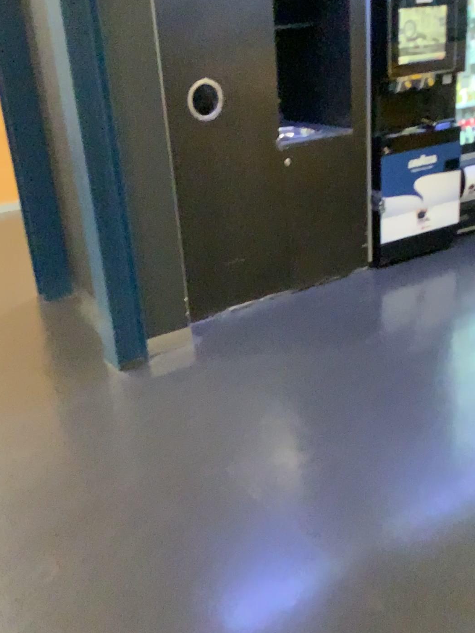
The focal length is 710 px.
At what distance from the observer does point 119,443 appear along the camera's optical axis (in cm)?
274

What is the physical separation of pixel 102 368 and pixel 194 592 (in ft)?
5.02

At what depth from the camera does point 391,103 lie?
409cm

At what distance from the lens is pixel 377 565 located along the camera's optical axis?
2029mm

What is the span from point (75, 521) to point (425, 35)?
10.2ft

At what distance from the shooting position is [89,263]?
10.6 feet

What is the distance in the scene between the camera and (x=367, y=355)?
3.25m

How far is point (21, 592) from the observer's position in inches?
81.1

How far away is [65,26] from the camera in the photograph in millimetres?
2744

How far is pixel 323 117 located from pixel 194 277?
119 centimetres

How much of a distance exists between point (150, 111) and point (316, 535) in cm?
189

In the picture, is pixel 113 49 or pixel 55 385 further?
pixel 55 385

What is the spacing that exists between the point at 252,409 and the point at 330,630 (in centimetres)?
115

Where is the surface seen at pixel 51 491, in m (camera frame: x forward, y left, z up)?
(2.49, 0.63, -0.59)

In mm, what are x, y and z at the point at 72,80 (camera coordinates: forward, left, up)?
(2796, 646, 924)

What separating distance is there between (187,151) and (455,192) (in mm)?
1965

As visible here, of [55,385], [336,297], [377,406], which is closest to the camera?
[377,406]

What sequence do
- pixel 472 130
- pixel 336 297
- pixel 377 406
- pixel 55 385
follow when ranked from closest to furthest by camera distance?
pixel 377 406
pixel 55 385
pixel 336 297
pixel 472 130

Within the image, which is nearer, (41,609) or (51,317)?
(41,609)

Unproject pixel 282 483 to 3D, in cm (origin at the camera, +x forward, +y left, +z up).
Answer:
(242, -15, -56)

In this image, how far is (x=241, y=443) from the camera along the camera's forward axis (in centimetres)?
267

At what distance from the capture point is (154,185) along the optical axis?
10.7ft

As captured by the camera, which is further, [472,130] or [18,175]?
[472,130]
